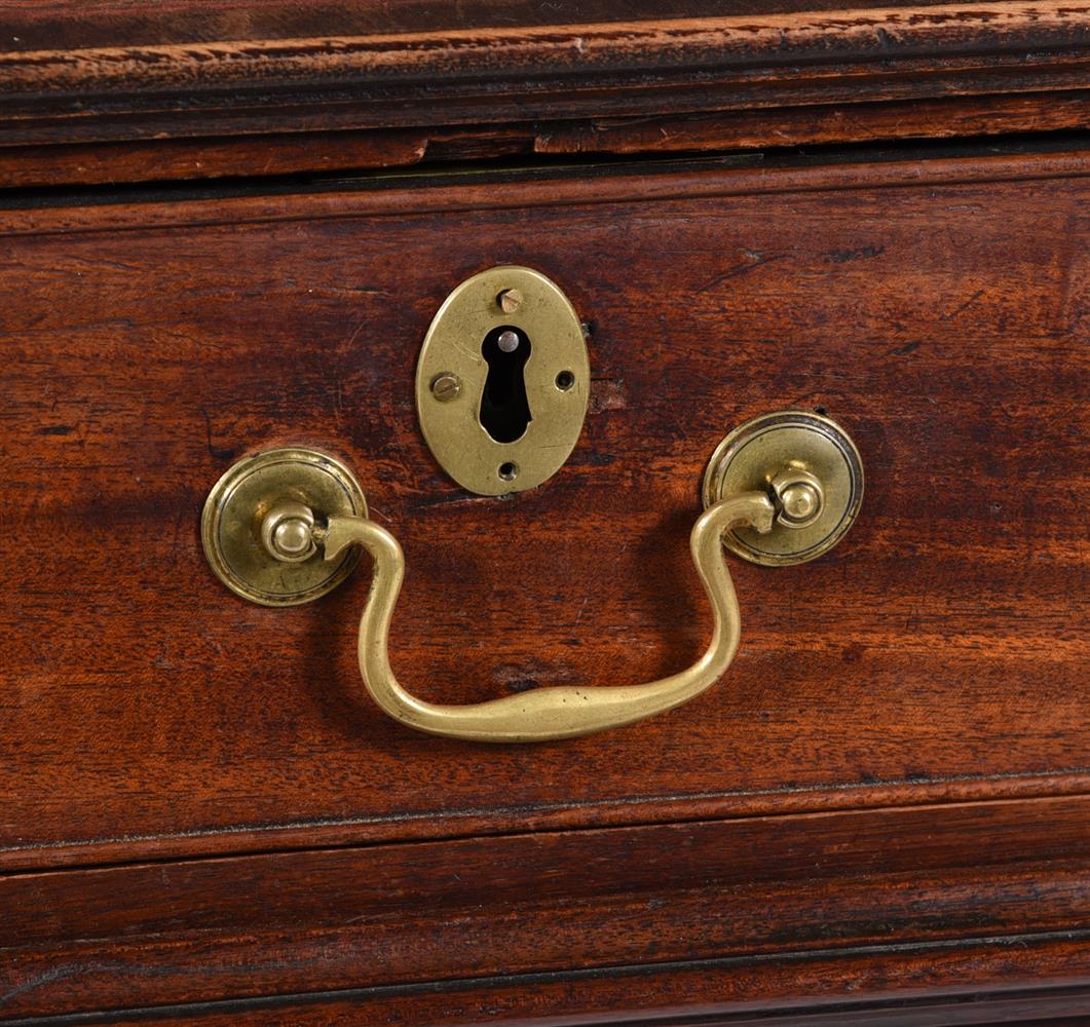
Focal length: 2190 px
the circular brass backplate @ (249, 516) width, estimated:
3 centimetres
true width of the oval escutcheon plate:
3 centimetres
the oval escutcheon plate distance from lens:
37 centimetres
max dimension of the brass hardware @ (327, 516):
10 centimetres
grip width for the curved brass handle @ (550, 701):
6 centimetres
